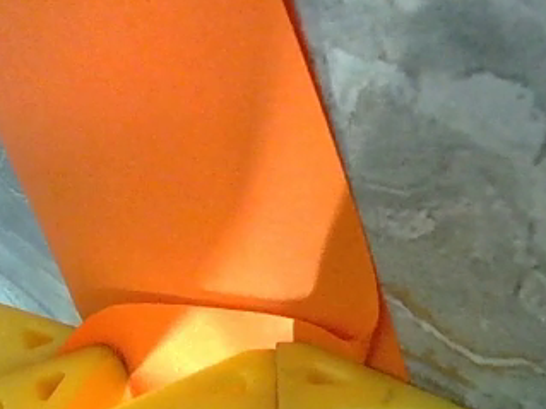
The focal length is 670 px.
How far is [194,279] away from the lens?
0.11m

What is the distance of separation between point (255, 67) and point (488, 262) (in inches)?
1.31

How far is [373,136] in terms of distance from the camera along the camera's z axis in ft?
0.23

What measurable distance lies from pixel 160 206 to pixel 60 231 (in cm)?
4.6

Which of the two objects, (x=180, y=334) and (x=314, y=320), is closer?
(x=314, y=320)

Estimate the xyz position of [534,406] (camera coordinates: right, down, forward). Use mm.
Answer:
(26, 20, 68)

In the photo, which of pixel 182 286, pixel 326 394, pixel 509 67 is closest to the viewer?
pixel 509 67

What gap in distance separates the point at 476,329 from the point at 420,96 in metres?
0.03

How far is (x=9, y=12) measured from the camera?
4.74 inches

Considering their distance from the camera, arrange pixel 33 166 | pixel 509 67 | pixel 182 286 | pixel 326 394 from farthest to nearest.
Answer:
pixel 33 166 → pixel 182 286 → pixel 326 394 → pixel 509 67

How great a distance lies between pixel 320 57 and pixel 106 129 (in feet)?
0.17

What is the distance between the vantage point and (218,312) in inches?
4.16

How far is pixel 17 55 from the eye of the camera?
12.5 cm

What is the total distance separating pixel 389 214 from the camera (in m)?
0.07

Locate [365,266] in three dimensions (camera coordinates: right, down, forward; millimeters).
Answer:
(10, 7, 77)

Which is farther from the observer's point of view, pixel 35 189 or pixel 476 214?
pixel 35 189

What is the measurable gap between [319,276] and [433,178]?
0.02 meters

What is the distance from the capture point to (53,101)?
0.12 m

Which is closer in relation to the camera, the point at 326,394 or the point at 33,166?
the point at 326,394

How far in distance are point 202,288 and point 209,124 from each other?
31 mm

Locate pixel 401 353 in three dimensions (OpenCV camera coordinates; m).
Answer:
(0.015, 0.017, 0.080)

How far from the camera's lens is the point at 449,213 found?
0.216 feet

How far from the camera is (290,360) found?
88 millimetres
